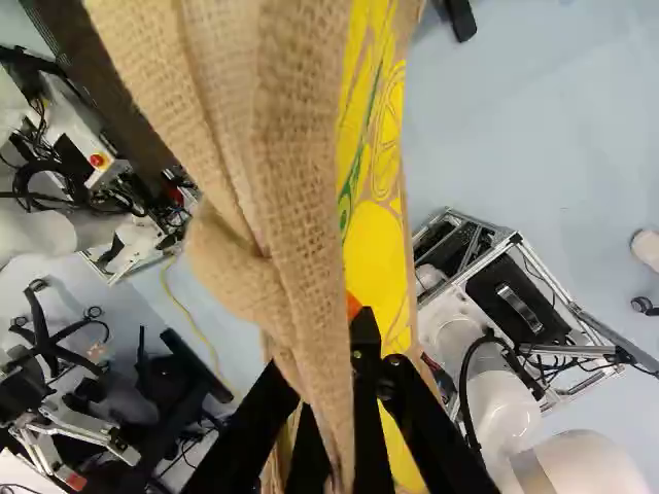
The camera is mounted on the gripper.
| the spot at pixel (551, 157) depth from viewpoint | 99.8 centimeters |
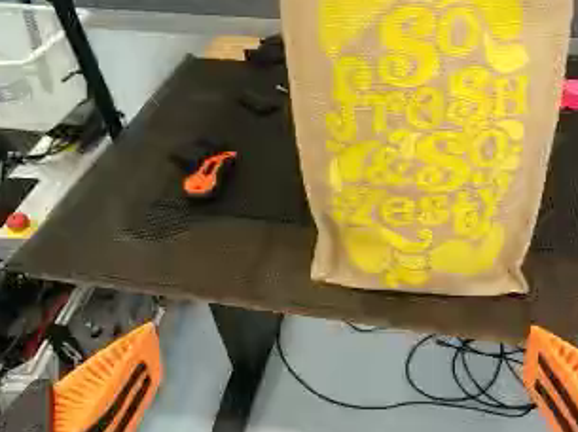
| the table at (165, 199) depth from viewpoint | 59.5 centimeters |
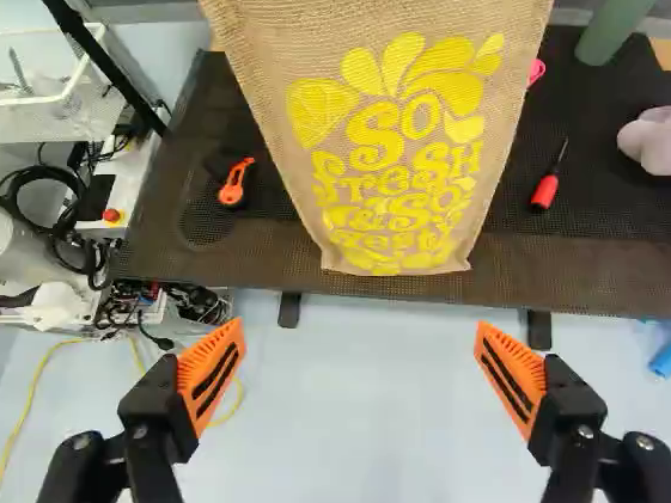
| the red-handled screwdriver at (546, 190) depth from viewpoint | 41.5 centimeters |
